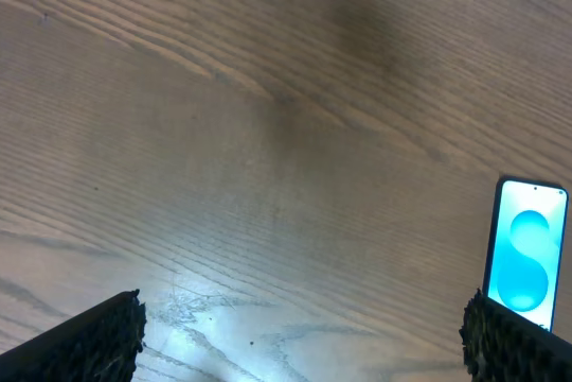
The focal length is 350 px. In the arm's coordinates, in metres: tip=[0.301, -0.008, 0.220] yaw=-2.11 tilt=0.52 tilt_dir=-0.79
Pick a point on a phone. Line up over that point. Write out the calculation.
Phone: pixel (531, 201)
Spot straight below the gripper: (270, 238)
Error right in the picture ≈ 0.260 m
Error up in the picture ≈ 0.038 m
Picture right, in the arm's axes = (cos(yaw), sin(yaw)) = (cos(-2.11), sin(-2.11)) = (-0.513, -0.858)
Picture up, in the arm's axes = (-sin(yaw), cos(yaw)) = (0.858, -0.513)
Move = error right × picture right + error up × picture up = 0.260 × (-0.513, -0.858) + 0.038 × (0.858, -0.513) = (-0.101, -0.243) m
Goal = tip + move = (0.301, -0.008) + (-0.101, -0.243) = (0.200, -0.251) m
Length of the move = √((-0.101)² + (-0.243)²) = 0.263 m
Lined up before the move (within 0.02 m)? 0.263 ≥ 0.02, so no
